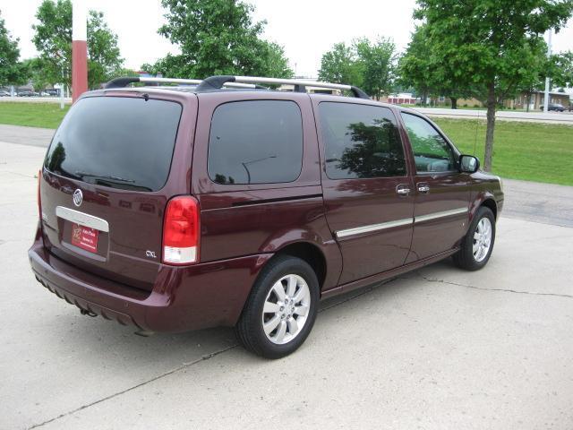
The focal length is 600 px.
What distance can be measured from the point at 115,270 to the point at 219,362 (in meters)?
0.92

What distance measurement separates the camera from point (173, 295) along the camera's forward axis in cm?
335

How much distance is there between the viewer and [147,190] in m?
3.44

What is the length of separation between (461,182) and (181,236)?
3.29 meters

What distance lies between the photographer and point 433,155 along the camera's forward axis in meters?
5.48

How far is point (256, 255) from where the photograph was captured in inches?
145

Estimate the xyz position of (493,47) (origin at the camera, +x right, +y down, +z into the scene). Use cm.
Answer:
(390, -316, 1138)

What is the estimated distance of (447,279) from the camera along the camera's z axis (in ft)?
19.4

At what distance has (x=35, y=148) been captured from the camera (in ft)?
56.0

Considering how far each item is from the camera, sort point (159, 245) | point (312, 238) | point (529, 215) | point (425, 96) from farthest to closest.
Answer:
point (425, 96) > point (529, 215) > point (312, 238) > point (159, 245)

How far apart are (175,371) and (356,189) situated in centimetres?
180

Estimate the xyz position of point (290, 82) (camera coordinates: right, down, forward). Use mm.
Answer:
(29, -953, 4359)

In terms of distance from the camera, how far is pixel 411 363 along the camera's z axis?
395 centimetres

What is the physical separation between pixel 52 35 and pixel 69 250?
36.9m

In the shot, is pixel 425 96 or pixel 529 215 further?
pixel 425 96

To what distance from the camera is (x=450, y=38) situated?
11633mm

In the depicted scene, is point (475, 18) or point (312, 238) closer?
point (312, 238)

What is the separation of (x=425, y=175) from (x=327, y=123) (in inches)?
50.6

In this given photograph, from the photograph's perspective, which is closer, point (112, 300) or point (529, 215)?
point (112, 300)

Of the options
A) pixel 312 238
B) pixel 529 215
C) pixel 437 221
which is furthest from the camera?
pixel 529 215

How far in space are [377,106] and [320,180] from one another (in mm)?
1124

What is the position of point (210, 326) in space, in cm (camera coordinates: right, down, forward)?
(-45, 67, 362)

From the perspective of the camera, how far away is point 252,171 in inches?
146
